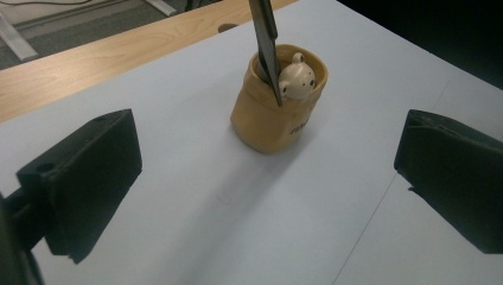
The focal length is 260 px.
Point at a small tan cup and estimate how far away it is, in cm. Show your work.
Location: (267, 125)
Edge pixels: (244, 81), (309, 114)
Span in the image = sqrt((309 - 244)^2 + (114 - 81)^2) = 73 px
Actual span: about 6.7 cm
Distance from the camera = focal length * actual span / span in the image = 260 * 6.7 / 73 = 23.9 cm
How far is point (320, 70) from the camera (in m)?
0.243
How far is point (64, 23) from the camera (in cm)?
123.0
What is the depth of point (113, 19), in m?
1.320
